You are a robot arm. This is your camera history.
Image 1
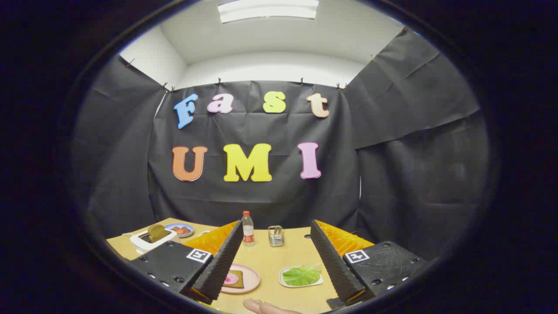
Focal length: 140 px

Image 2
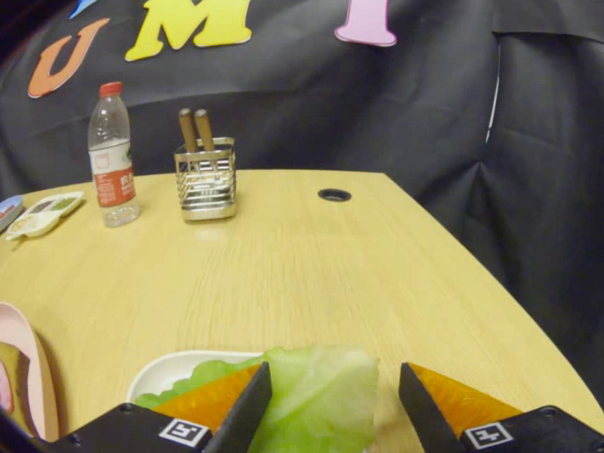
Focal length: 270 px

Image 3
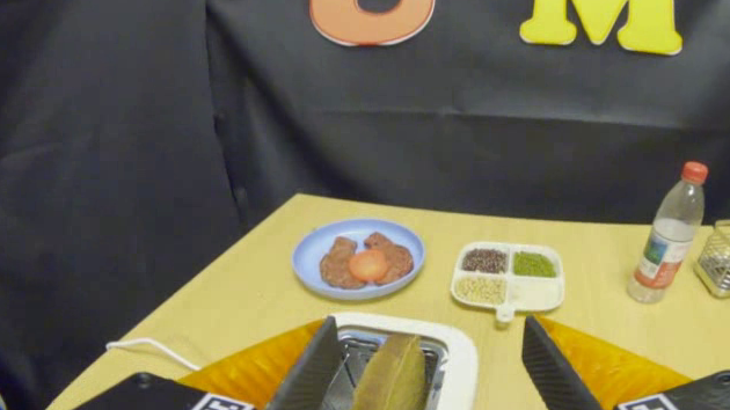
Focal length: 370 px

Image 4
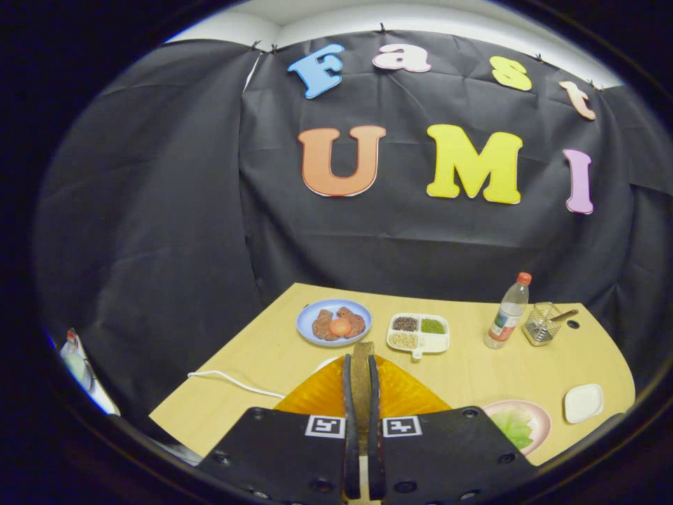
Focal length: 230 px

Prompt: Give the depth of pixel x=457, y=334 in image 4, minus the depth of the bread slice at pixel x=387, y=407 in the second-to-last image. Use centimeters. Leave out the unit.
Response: 37.5

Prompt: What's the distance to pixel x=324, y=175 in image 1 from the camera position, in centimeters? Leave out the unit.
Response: 105.4

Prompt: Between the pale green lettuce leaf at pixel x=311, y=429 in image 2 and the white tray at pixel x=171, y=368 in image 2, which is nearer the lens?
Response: pale green lettuce leaf

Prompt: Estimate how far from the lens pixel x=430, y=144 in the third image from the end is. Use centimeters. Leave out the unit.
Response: 70.3

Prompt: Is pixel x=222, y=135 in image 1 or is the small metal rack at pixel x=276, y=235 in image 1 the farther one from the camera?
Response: pixel x=222, y=135 in image 1

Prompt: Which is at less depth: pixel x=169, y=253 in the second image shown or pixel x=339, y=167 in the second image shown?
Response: pixel x=169, y=253 in the second image shown

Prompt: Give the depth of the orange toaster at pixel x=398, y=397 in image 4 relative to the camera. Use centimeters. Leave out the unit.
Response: 8.2

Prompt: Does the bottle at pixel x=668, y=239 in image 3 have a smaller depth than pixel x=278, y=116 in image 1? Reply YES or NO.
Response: YES

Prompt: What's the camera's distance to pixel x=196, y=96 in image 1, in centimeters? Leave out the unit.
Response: 100.7

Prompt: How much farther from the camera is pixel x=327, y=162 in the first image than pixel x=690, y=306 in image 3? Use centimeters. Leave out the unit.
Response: 69.6

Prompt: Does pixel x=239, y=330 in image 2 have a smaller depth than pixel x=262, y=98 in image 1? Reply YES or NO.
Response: YES

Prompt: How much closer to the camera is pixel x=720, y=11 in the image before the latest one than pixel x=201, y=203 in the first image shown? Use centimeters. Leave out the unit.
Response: 47.6

